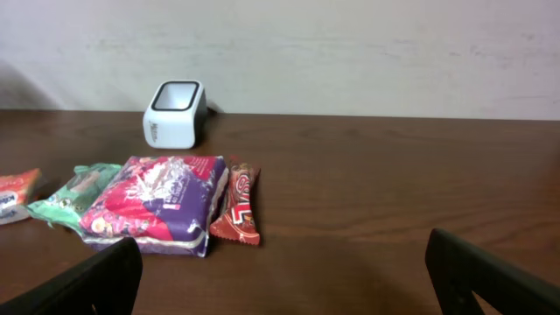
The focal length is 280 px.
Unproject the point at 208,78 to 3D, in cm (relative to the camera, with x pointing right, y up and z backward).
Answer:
(-14.0, 15.9, -57.7)

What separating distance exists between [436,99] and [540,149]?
0.604 feet

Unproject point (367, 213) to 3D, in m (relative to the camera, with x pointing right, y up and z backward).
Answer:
(0.112, -0.070, -0.351)

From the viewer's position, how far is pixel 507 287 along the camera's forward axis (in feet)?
0.210

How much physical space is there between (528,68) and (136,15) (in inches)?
28.66

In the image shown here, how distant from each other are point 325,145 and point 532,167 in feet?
1.033

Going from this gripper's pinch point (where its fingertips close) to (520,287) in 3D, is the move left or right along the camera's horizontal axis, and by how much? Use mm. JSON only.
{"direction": "right", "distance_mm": 53}

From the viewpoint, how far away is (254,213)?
351mm

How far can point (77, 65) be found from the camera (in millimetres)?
589

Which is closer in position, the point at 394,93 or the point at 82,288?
the point at 82,288

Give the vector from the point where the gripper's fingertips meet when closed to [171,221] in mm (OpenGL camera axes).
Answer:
(-102, -28, -177)

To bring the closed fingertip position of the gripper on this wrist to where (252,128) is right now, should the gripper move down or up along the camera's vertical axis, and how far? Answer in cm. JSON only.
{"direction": "up", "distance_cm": 9.0}

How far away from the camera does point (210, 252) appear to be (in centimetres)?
30.2

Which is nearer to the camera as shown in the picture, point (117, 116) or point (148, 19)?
point (148, 19)

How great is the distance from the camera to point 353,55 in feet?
1.732

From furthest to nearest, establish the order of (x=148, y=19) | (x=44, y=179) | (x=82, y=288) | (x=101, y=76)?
(x=101, y=76) > (x=148, y=19) > (x=44, y=179) > (x=82, y=288)

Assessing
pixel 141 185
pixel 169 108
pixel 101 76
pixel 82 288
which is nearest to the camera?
pixel 82 288

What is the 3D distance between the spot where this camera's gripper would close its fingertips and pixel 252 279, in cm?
19.9

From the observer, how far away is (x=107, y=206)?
0.921 feet

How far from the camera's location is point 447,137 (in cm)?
51.2

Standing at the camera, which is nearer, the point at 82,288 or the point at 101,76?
the point at 82,288

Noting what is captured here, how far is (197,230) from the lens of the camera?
0.273 meters

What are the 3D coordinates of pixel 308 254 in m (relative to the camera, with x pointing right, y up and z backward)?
(0.033, -0.103, -0.298)

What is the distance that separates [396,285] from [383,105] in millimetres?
394

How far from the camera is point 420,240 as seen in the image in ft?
1.022

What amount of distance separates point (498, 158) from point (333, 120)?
282 millimetres

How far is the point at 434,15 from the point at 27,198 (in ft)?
2.155
